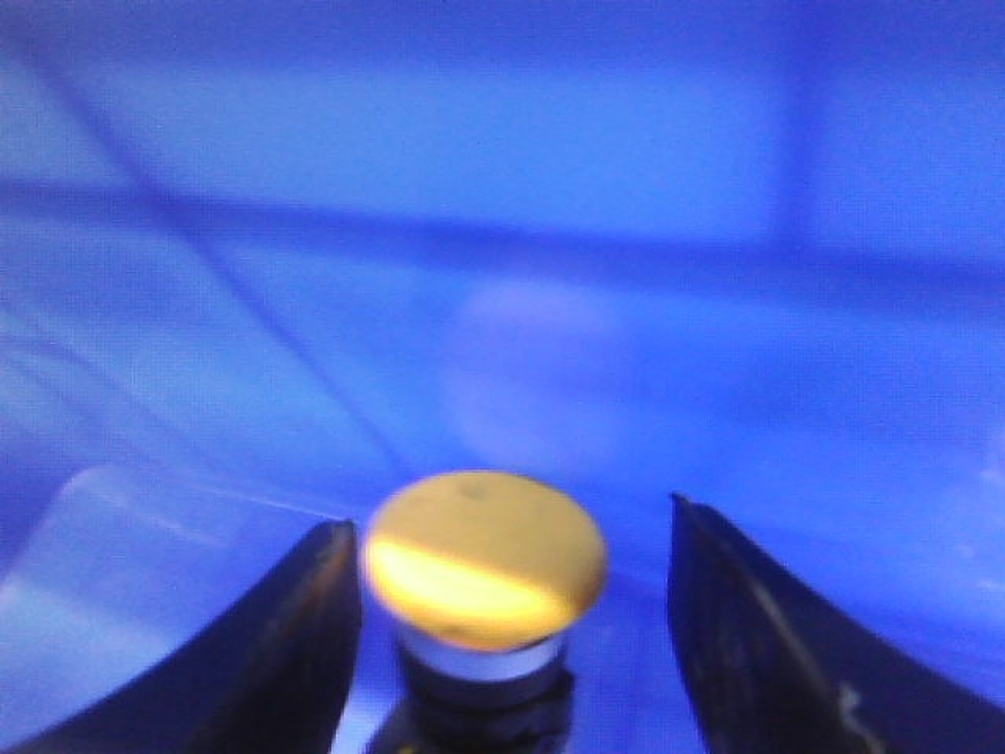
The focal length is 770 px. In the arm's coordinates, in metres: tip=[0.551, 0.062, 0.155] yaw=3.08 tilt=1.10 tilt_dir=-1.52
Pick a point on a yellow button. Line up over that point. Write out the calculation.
Yellow button: at (487, 555)
Spot straight below the gripper: (515, 574)
Offset right in the image ≈ -0.004 m
Offset up in the image ≈ 0.004 m
Image right, in the arm's axes = (cos(yaw), sin(yaw)) = (cos(3.08), sin(3.08)) = (-0.998, 0.062)
Image up, in the arm's axes = (-sin(yaw), cos(yaw)) = (-0.062, -0.998)
Move = offset right · image right + offset up · image up = -0.004 · (-0.998, 0.062) + 0.004 · (-0.062, -0.998) = (0.004, -0.004) m
Goal = tip + move = (0.551, 0.062) + (0.004, -0.004) = (0.555, 0.058) m
Distance to move = √(0.004² + (-0.004)²) = 0.006 m
Already lined up (within 0.02 m)? 0.006 < 0.02, so yes
